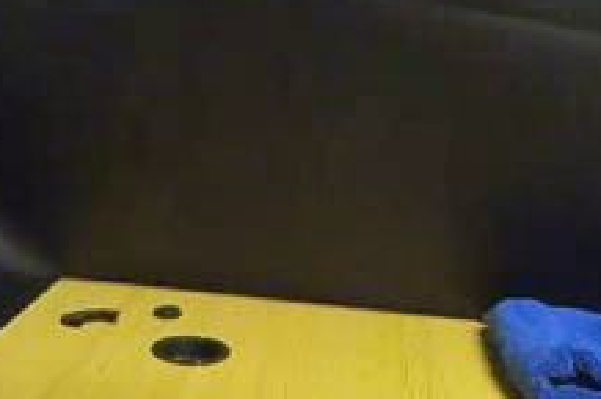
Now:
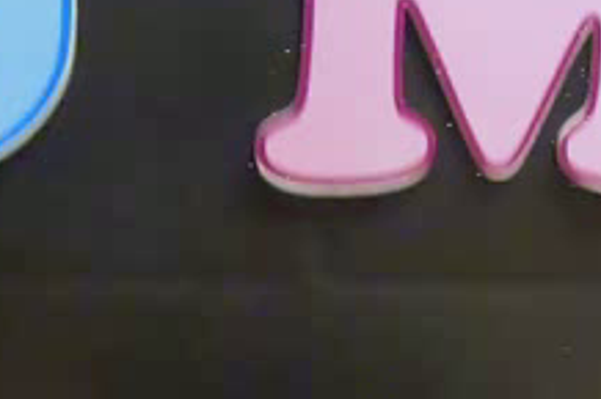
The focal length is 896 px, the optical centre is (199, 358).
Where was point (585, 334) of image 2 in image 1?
out of view
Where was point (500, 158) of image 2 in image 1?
out of view
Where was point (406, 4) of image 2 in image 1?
out of view
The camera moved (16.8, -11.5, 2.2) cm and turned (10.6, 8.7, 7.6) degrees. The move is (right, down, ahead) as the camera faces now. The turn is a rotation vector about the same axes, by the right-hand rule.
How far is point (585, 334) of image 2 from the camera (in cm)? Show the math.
Same point in image 1: out of view, so can't triangulate
Depth by eye ≈ 62.6 cm
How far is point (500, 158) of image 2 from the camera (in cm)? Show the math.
Same point in image 1: out of view, so can't triangulate
Depth by eye ≈ 56.7 cm
